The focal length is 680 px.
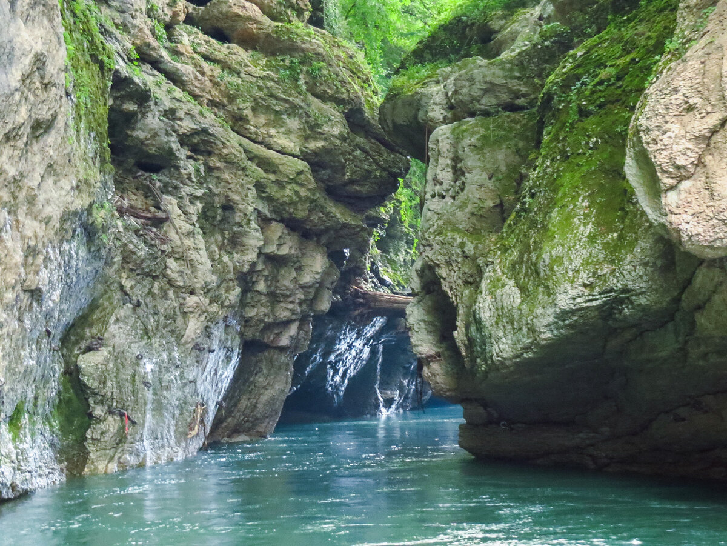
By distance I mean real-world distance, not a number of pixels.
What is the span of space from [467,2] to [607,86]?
684 centimetres

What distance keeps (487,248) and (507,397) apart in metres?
2.37

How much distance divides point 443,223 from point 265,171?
5.79m

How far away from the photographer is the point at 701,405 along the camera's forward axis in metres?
8.72

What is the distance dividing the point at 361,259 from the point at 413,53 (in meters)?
7.56

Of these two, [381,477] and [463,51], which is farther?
[463,51]

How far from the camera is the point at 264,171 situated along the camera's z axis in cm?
1580

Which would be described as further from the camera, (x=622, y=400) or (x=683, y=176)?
(x=622, y=400)

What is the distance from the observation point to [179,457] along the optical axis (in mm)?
13320

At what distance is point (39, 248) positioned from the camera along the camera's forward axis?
8047 millimetres

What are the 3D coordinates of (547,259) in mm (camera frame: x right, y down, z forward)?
(2283, -173, 8383)

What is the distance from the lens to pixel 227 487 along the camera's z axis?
9453 mm

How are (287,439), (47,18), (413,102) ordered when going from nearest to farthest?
(47,18), (413,102), (287,439)

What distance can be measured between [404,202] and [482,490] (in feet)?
55.9

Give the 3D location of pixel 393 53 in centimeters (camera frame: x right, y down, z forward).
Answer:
(110, -807, 2484)

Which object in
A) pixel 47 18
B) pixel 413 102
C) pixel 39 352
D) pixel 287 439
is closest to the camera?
pixel 47 18

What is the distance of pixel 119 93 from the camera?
1145 centimetres

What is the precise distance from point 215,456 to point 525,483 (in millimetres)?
7351

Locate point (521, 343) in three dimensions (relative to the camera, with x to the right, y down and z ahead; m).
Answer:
(2.03, 0.91, 8.69)

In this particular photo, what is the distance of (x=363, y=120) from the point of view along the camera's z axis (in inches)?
686

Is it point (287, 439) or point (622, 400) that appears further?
point (287, 439)

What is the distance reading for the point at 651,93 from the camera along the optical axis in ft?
21.4

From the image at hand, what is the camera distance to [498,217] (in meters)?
11.3
